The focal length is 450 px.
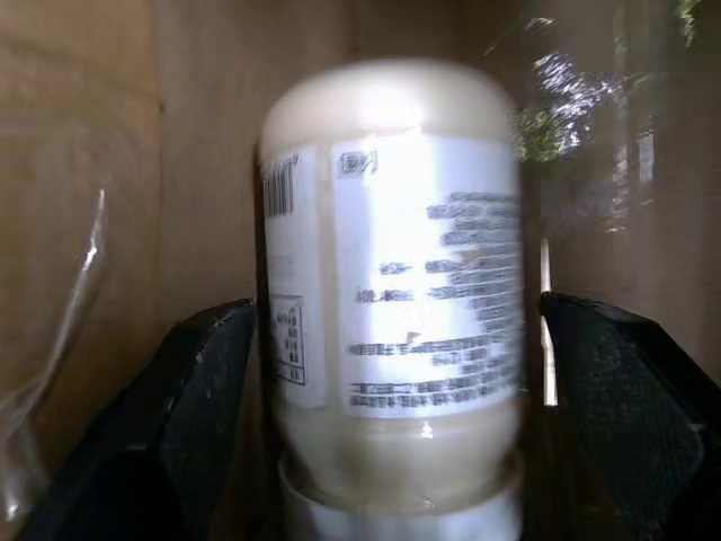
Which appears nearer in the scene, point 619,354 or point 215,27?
point 619,354

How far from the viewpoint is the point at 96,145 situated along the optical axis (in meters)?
0.089

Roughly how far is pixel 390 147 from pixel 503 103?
32mm

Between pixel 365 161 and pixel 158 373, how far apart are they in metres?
0.048

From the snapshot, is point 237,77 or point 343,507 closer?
point 343,507

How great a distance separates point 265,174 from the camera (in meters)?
0.090

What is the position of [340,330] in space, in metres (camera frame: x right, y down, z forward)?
(-0.002, 0.010, 0.078)

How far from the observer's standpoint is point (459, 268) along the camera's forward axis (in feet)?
0.254

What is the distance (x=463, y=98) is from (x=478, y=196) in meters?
0.019

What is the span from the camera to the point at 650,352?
0.230 feet

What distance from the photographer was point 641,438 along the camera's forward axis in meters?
0.069

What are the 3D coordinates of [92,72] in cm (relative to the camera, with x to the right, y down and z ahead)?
(-5.4, -4.1, 9.0)

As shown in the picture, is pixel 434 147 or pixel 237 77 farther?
pixel 237 77

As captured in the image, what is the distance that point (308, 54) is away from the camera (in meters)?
0.117

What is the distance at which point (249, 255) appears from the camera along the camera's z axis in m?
0.108

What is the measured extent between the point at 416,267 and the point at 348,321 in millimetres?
15

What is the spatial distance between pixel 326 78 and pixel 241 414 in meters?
0.071

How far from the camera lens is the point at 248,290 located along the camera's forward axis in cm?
10.6

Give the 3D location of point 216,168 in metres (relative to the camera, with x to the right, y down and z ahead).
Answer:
(-0.032, -0.024, 0.104)

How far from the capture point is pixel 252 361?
0.097 m

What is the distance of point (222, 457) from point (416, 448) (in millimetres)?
34
